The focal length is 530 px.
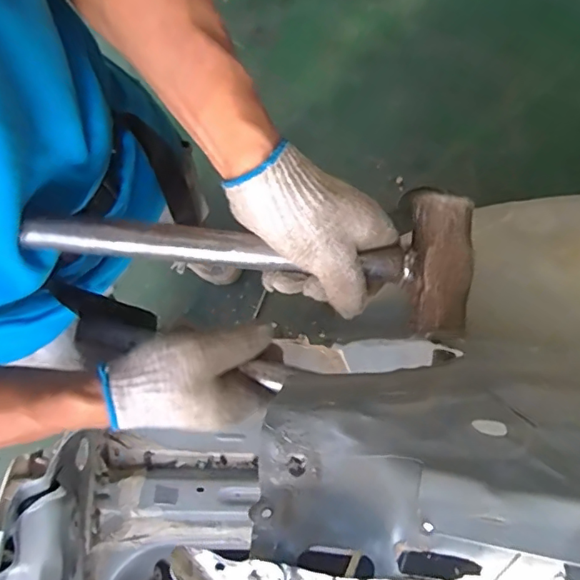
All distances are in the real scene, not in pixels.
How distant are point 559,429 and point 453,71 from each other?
1.394 metres

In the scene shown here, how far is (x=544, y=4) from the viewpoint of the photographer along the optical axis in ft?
5.016

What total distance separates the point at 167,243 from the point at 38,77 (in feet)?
0.418

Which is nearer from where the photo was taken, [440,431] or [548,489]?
[548,489]

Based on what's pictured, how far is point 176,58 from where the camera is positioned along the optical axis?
348mm

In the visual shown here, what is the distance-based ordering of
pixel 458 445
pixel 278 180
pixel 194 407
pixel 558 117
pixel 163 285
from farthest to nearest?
pixel 558 117
pixel 163 285
pixel 194 407
pixel 278 180
pixel 458 445

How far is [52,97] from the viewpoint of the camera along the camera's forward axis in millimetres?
343

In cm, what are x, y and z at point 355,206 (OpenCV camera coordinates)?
(4.4, -5.6, 35.4)

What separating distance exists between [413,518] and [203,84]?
0.286 metres

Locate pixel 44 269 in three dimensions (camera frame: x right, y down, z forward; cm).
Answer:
(-18.2, -1.5, 39.1)

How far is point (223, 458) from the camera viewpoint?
0.846m

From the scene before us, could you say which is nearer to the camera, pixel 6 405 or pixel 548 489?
pixel 548 489

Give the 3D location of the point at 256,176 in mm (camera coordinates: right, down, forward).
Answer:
(-21, -72, 338)

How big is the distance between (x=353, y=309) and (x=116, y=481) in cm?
60.9

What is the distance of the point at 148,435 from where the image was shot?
851 mm

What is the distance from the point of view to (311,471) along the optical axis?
0.312 metres

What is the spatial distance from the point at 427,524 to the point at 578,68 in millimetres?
1661

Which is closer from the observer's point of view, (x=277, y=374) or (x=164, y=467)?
(x=277, y=374)

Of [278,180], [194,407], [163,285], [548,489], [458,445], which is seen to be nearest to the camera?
[548,489]

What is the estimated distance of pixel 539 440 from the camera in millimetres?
286

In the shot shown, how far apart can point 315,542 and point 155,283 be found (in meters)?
1.100

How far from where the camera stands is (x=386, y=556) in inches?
10.44

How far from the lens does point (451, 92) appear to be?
58.33 inches
